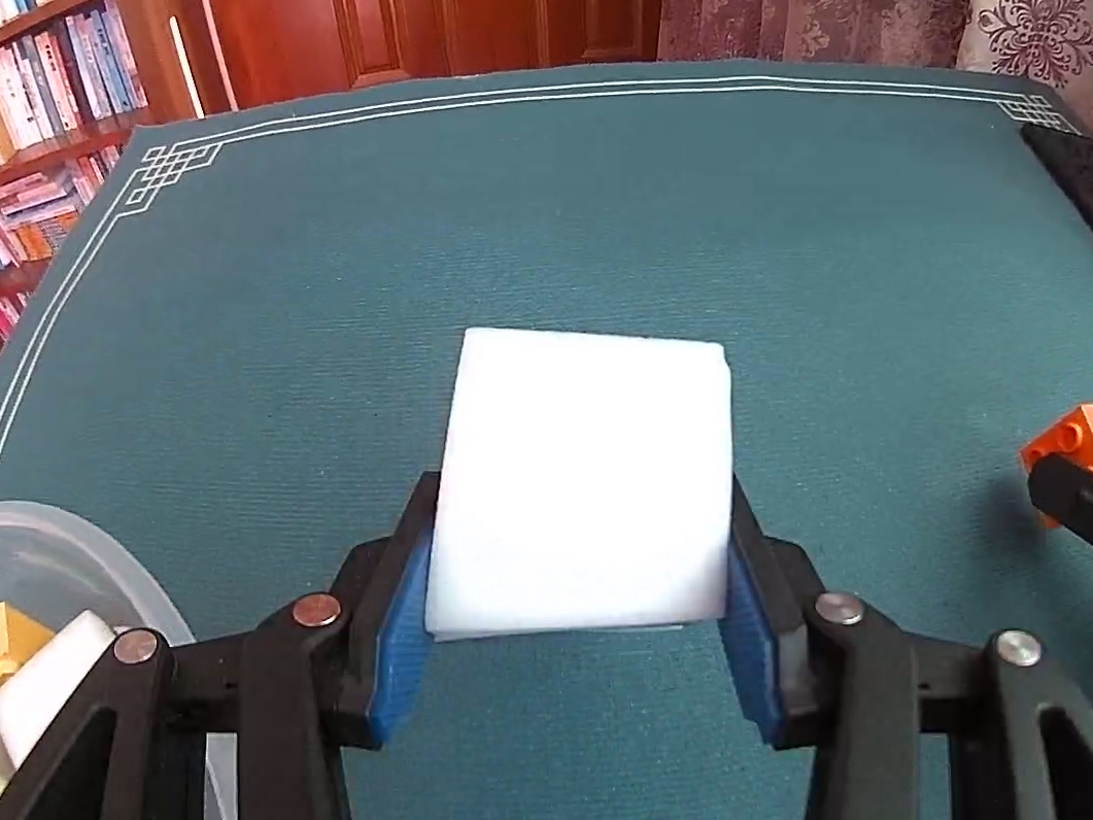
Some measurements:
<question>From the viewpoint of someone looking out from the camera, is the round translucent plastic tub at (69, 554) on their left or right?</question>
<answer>Left.</answer>
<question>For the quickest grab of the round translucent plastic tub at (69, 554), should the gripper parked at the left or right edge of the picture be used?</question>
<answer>Left.</answer>
